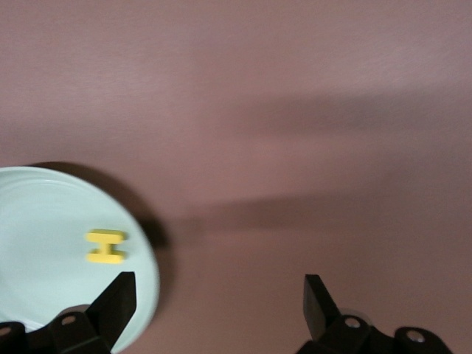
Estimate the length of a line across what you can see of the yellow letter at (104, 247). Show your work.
Actual size ≈ 3.1 cm
Opposite edges: (104, 262), (105, 229)
Size in pixels = √((105 - 104)² + (262 - 229)²) = 33 px
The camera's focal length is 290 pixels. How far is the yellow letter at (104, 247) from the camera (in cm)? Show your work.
Distance = focal length · actual size / size in pixels = 290 · 3.1 / 33 = 27.2 cm
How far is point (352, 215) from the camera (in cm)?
26.3
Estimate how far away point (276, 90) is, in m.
0.233
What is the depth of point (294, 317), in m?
0.292
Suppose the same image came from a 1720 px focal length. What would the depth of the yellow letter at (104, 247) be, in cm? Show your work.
Distance = focal length · actual size / size in pixels = 1720 · 3.1 / 33 = 161.6 cm
